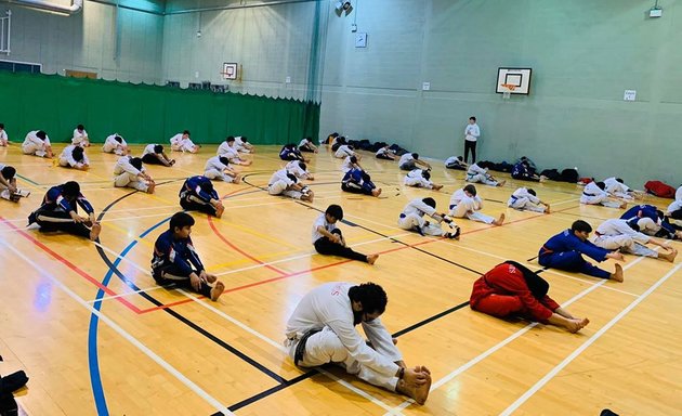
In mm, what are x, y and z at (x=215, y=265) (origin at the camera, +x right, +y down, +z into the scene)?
(-1809, 838, 8039)

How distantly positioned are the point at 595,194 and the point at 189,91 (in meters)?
17.4

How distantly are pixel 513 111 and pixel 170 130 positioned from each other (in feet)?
50.9

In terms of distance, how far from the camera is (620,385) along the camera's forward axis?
17.6 ft

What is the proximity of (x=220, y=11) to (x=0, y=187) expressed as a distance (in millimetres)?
29306

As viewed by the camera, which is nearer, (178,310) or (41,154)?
(178,310)

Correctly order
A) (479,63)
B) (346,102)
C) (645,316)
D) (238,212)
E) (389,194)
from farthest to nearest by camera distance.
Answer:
1. (346,102)
2. (479,63)
3. (389,194)
4. (238,212)
5. (645,316)

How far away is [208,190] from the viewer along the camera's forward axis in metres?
11.4

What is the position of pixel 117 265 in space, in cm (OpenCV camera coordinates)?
(-303, 78, 752)

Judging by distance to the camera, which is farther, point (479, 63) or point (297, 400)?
point (479, 63)

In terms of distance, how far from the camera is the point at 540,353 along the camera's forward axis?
595cm

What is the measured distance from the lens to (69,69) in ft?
118

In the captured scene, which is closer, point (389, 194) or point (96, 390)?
point (96, 390)

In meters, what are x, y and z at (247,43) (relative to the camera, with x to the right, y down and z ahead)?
(-6.05, -10.59, 35.88)

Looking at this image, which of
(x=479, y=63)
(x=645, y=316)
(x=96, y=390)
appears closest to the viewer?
(x=96, y=390)

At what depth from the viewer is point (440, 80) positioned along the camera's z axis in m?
27.9

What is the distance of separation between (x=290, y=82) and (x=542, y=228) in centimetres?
2273

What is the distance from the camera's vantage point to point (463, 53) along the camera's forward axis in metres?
26.8

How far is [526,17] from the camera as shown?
24.6 m

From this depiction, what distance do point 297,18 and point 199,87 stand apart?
938 centimetres

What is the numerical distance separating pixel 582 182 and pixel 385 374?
68.1 ft

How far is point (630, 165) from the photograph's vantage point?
2209cm

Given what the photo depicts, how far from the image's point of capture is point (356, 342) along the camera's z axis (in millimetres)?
4598
